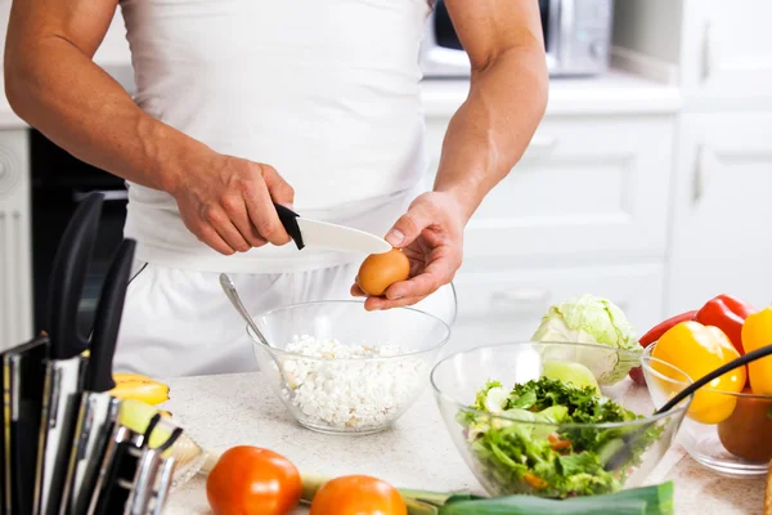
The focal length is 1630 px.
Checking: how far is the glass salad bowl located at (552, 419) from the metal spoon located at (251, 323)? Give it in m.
0.38
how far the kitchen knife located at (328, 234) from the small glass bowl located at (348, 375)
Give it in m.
0.15
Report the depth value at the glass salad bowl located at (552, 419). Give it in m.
1.52
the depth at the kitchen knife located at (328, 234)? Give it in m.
1.69
